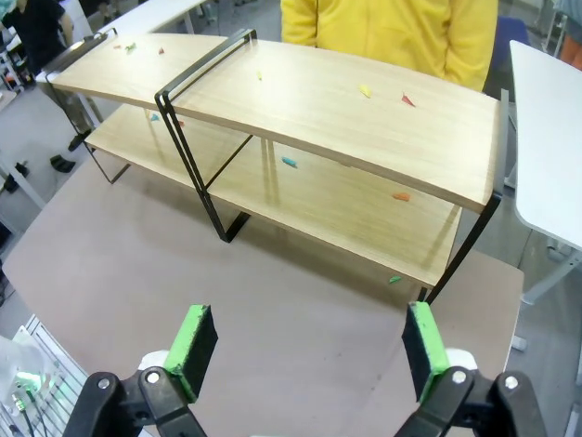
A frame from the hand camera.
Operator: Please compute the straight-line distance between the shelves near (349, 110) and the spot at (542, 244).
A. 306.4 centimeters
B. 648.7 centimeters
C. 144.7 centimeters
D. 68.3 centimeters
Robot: C
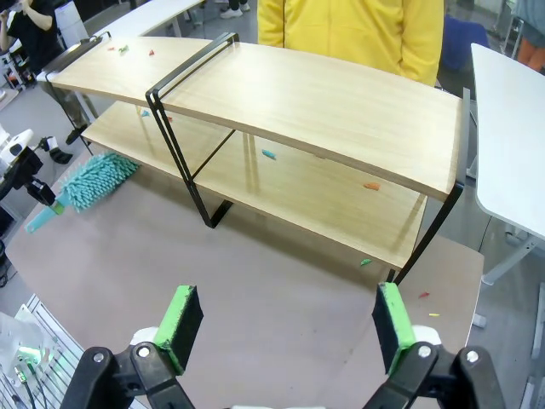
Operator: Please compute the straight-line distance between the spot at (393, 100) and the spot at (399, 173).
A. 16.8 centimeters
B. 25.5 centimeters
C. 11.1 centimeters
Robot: A
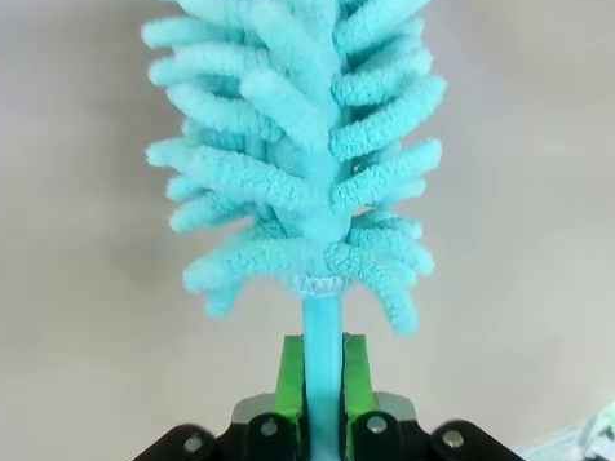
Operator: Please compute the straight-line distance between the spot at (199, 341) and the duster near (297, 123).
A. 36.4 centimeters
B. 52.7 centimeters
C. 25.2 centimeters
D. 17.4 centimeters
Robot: D
